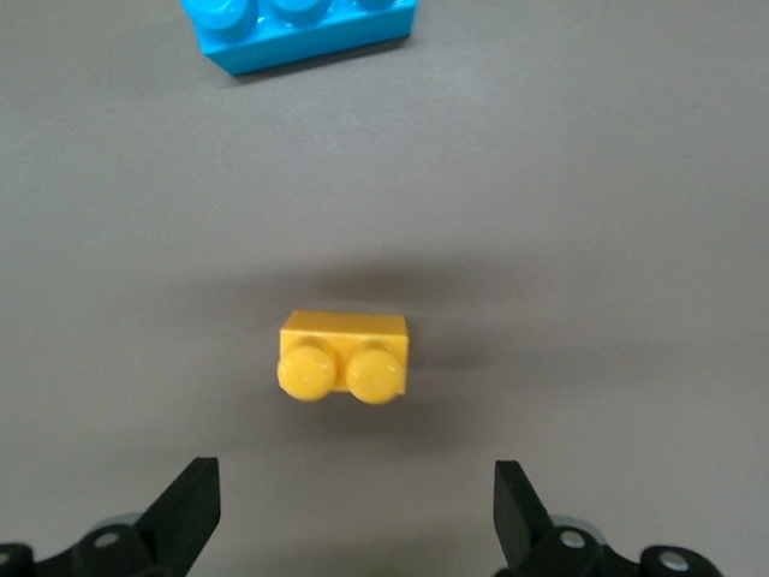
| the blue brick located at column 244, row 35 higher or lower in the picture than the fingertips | Higher |
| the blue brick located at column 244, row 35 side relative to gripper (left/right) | Left |
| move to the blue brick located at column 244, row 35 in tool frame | 4.9 cm to the left, then 16.6 cm up, then 4.1 cm forward |
